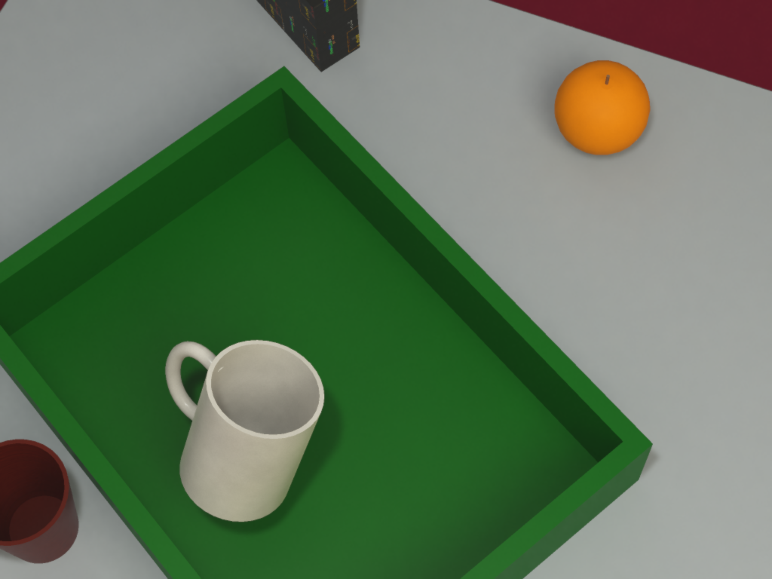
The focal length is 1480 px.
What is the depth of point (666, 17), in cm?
203.5
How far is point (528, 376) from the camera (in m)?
1.070
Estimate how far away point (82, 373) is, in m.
1.103
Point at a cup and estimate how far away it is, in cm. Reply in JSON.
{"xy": [35, 503], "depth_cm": 105.8}
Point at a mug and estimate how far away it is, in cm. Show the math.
Location: (257, 402)
Opposite edges: (243, 342), (247, 520)
Size in pixels = sqrt((247 - 243)^2 + (520 - 342)^2) = 178 px
Real size ≈ 12.1 cm
Distance = focal length * real size / size in pixels = 1480 * 12.1 / 178 = 100.6 cm
